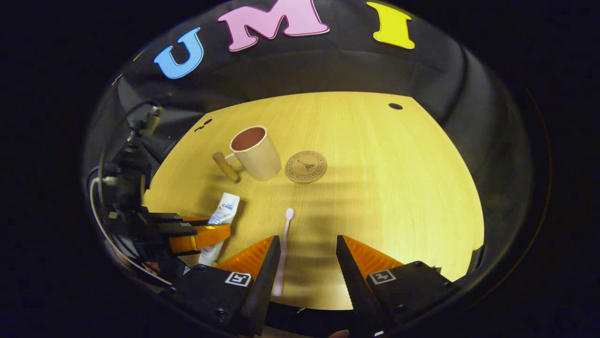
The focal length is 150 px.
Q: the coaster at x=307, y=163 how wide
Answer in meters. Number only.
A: 0.089
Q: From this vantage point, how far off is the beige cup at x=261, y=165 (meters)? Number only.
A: 0.283
